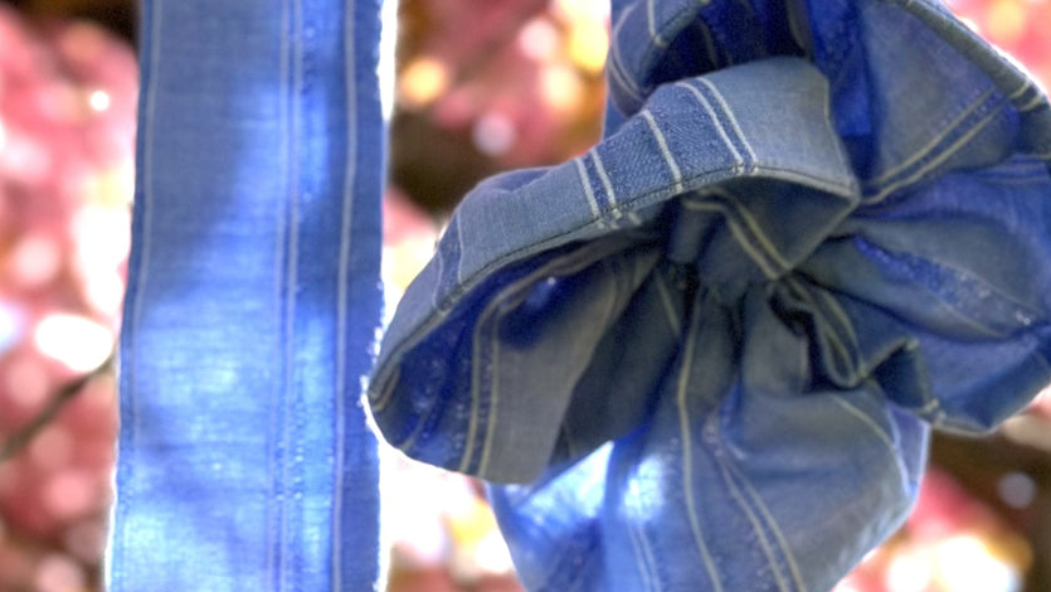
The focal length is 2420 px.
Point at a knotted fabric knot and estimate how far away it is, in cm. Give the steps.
Position in the image: (747, 294)
Edges: (515, 561), (968, 32)
Span in pixels = sqrt((968 - 515)^2 + (561 - 32)^2) = 696 px
Physical span: about 10.5 cm
Depth = focal length * physical span / span in pixels = 2420 * 10.5 / 696 = 36.5 cm
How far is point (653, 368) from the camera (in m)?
0.372
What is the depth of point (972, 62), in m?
0.357
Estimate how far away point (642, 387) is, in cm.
37.2
